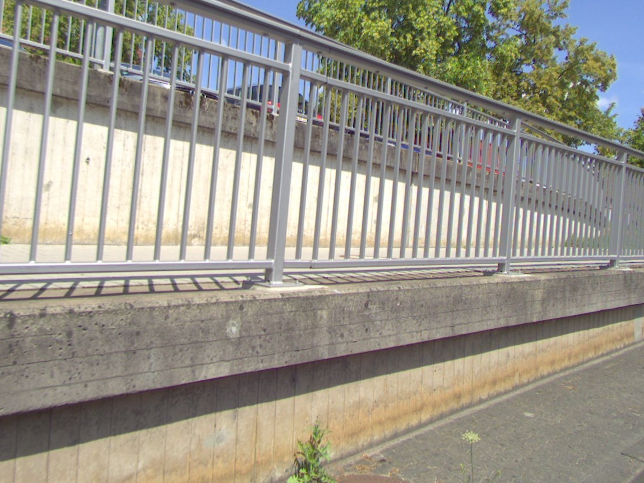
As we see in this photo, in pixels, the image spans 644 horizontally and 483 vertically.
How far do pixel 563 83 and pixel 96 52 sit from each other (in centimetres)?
2360

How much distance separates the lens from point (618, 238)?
20.8ft

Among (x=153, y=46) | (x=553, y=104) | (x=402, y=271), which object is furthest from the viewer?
(x=553, y=104)

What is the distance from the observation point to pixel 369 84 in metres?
3.26

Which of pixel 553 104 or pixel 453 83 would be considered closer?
pixel 453 83

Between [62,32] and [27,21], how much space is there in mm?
129

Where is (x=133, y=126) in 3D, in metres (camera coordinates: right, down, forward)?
(-2.09, -1.23, 5.96)

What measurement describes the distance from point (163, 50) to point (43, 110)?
3.67 metres

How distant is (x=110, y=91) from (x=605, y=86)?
22.4 m

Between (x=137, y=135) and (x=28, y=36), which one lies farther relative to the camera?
(x=137, y=135)

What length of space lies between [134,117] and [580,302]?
15.7ft

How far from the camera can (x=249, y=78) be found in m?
2.70

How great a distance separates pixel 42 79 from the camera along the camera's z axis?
5149 mm

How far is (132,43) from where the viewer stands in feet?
7.21

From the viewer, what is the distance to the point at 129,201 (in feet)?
19.6

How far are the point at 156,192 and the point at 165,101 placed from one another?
1.00m

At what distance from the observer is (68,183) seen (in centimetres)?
550

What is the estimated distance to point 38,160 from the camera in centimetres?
528

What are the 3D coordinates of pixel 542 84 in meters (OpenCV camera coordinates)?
(8.51, -5.90, 22.32)

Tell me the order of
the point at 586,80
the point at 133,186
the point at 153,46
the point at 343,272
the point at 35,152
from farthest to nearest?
the point at 586,80, the point at 133,186, the point at 35,152, the point at 343,272, the point at 153,46

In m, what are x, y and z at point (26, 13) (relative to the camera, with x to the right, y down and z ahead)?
(-1.10, -0.81, 1.94)

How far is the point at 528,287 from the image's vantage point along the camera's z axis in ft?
14.7

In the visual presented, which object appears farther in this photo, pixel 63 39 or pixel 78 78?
pixel 78 78
